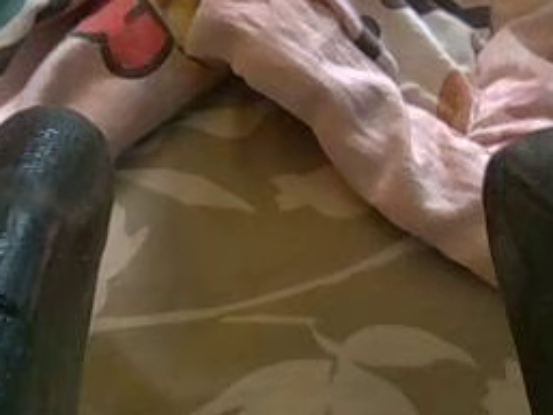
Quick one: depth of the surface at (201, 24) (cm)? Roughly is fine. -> 29 centimeters.
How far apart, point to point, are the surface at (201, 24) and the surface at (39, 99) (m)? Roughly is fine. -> 0.06 meters.
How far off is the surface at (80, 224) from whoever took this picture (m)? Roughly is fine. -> 0.08 meters.
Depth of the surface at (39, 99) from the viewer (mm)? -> 288 millimeters.
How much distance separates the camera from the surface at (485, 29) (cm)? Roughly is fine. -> 34 centimeters.
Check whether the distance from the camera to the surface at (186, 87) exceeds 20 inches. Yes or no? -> No.
